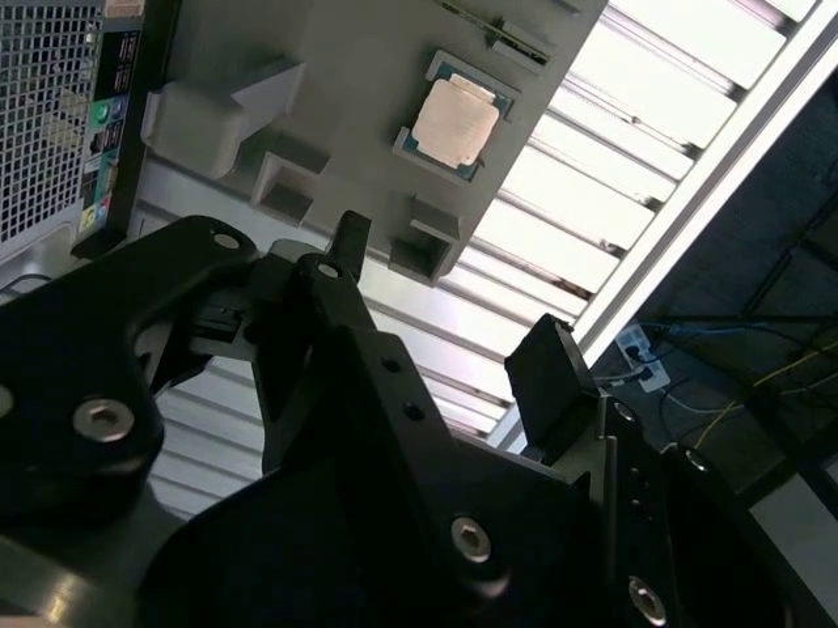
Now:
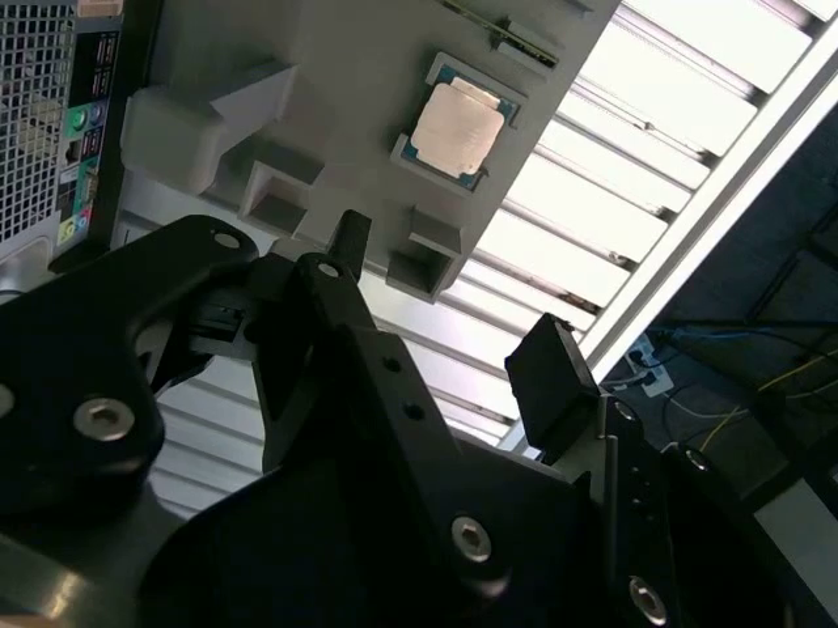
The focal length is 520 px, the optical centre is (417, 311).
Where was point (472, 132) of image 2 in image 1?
[469, 125]
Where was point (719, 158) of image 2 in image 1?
[702, 151]
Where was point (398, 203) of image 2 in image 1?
[400, 192]
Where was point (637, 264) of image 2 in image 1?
[625, 252]
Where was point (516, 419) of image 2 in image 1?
[512, 403]
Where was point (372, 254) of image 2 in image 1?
[375, 242]
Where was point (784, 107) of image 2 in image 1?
[762, 102]
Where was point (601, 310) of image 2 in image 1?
[592, 296]
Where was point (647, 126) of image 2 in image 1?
[634, 120]
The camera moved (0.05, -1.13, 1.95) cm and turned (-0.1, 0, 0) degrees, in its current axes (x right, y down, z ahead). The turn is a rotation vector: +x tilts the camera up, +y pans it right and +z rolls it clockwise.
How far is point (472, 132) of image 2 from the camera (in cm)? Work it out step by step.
Match in image 1: (469, 125)
Lens distortion: small
Corrected for the turn = (469, 125) rotated by (0.1, 0, 0) degrees = (469, 124)
Parallax in y = 124 - 132 = -8 px, too small to triangulate
Estimated depth ~ 28.9 cm
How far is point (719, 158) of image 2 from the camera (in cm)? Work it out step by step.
Match in image 1: (702, 151)
Lens distortion: small
Corrected for the turn = (702, 151) rotated by (0.1, 0, 0) degrees = (702, 150)
Parallax in x = 702 - 719 = -17 px
Pixels from centre = 702 - 417 = 285 px
Depth = (focal length * move right - pixels from centre * move ahead) / parallax = (520 * 0.05 - 285 * 1.95) / (-17) = (26 - 555.75) / (-17) = -529.75 / (-17) = 31.2 cm
